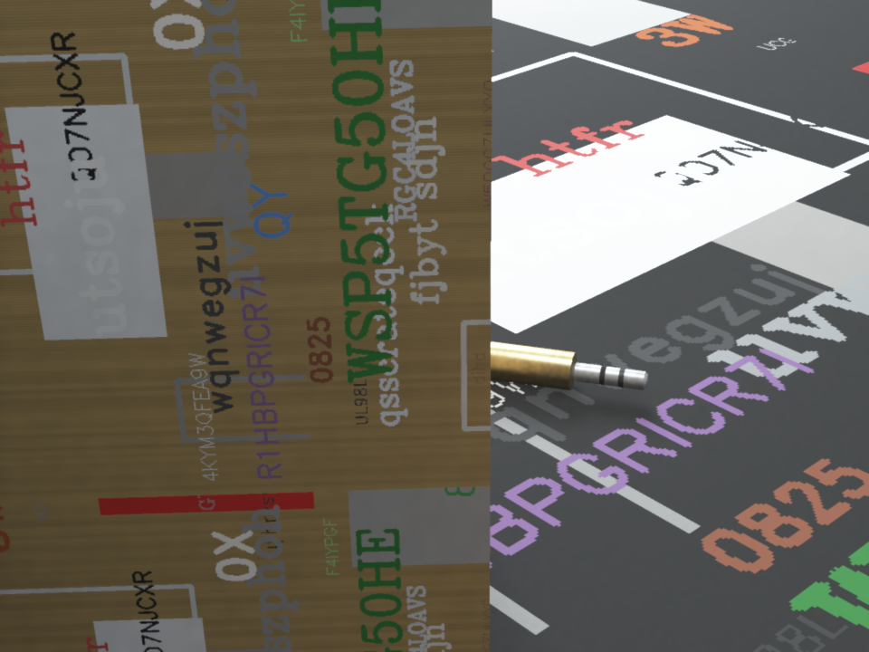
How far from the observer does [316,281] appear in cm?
12.4

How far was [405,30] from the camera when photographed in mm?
113

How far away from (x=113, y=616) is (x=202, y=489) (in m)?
0.018

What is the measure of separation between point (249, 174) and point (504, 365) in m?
0.148

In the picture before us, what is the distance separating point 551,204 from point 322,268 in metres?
0.221

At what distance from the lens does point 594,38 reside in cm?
45.5

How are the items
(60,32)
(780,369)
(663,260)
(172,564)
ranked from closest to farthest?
(60,32) → (172,564) → (780,369) → (663,260)

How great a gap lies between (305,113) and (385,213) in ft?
0.037

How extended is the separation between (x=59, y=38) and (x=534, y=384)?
0.162 metres

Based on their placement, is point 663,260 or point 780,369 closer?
point 780,369

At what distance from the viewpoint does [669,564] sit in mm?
218

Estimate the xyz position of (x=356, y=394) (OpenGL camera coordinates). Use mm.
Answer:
(-7, -6, -130)

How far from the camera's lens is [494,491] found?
236mm

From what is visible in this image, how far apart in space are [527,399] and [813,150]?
0.482ft

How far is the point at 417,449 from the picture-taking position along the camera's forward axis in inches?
5.22

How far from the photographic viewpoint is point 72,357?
4.99 inches

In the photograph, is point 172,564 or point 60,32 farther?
point 172,564

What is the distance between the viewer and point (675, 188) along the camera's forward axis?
347mm

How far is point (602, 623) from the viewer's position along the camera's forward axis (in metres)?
0.206

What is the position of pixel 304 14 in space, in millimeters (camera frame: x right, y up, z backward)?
(-10, 25, -112)

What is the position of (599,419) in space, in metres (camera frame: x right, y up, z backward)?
(0.030, -0.017, -0.255)

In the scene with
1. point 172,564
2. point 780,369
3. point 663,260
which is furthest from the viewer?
point 663,260
